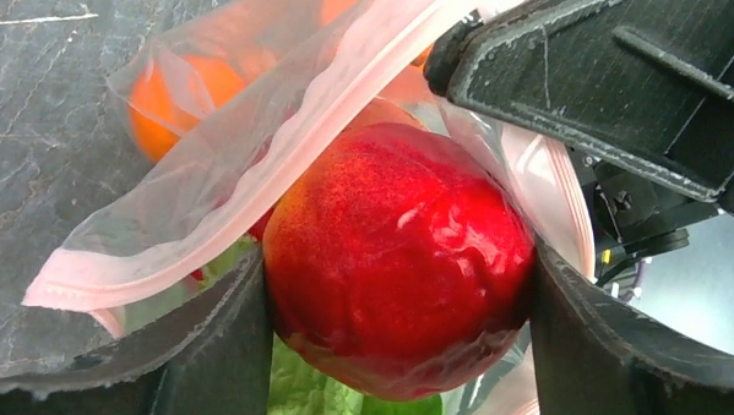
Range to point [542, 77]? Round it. 10 centimetres.
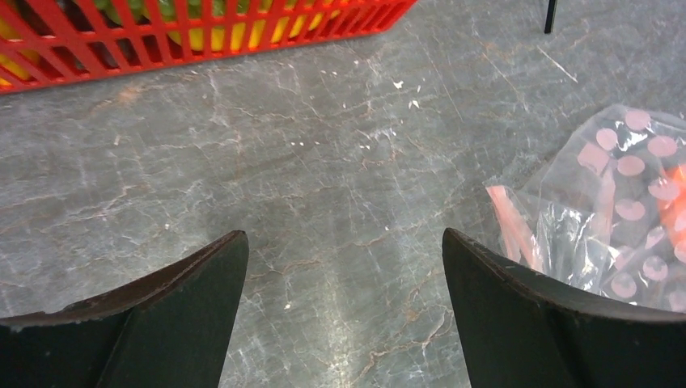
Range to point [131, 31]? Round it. 21 centimetres.
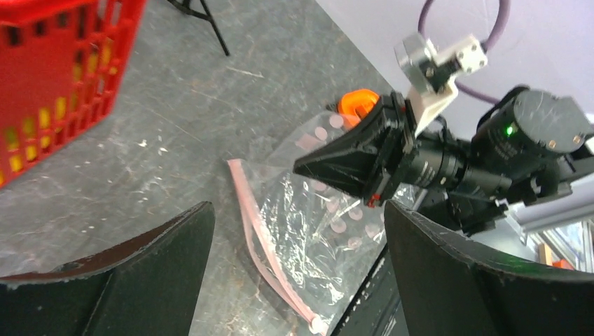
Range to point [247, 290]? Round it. 37 centimetres.
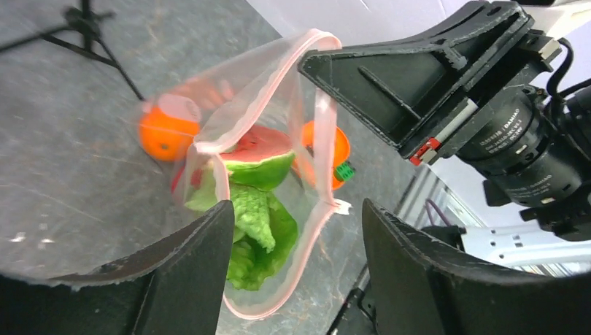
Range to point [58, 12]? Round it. 49 centimetres.
